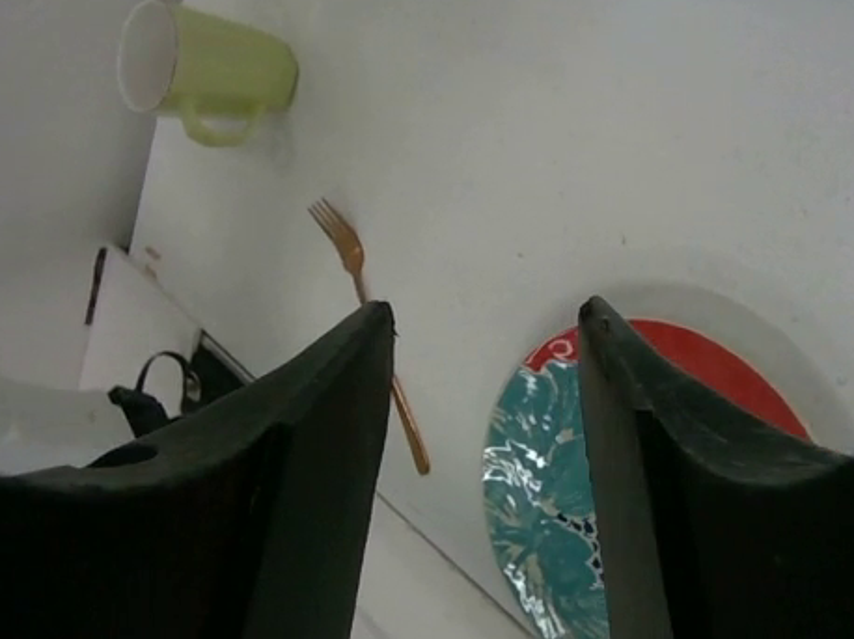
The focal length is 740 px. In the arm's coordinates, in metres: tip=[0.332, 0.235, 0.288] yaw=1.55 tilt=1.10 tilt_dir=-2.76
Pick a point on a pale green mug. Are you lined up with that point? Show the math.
Pale green mug: pixel (194, 66)
Going straight down, the gripper lands at: (825, 290)
Gap right in the picture: about -0.376 m
Gap up in the picture: about 0.155 m
Picture right, in the arm's axes = (cos(yaw), sin(yaw)) = (cos(1.55), sin(1.55)) = (0.021, 1.000)
Picture up, in the arm's axes = (-sin(yaw), cos(yaw)) = (-1.000, 0.021)
Move = gap right * picture right + gap up * picture up = -0.376 * (0.021, 1.000) + 0.155 * (-1.000, 0.021) = (-0.163, -0.373) m
Goal = tip + move = (0.332, 0.235) + (-0.163, -0.373) = (0.169, -0.138) m
Distance to move = sqrt((-0.163)^2 + (-0.373)^2) = 0.407 m
Lined up (within 0.02 m)? 0.407 >= 0.02, so no
